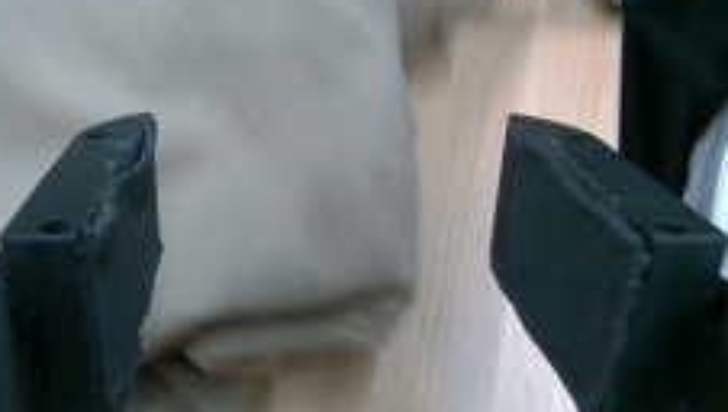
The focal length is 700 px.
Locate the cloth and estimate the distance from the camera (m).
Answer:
(146, 56), 0.167 m

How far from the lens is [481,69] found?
0.212m

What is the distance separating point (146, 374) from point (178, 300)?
0.95 inches

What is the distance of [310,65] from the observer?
16.4 cm

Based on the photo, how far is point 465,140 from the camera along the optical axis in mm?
199

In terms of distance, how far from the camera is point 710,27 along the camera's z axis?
1.039 feet

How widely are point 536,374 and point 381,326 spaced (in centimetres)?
3.6

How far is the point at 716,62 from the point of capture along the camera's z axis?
303 millimetres

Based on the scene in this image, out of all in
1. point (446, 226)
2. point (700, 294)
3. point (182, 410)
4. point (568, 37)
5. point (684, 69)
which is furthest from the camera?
point (684, 69)

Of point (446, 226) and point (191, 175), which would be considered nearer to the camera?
point (191, 175)

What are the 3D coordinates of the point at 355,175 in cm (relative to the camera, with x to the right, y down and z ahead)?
(-0.2, -0.7, 16.0)

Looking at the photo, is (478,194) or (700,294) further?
(478,194)

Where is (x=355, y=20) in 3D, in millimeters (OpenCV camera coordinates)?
(-2, -44, 165)

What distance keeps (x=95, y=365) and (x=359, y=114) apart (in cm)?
9.9

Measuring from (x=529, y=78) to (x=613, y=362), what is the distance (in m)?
0.139

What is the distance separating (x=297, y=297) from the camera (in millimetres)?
156

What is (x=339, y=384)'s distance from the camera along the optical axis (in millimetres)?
163

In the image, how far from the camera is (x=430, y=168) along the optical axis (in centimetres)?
19.4
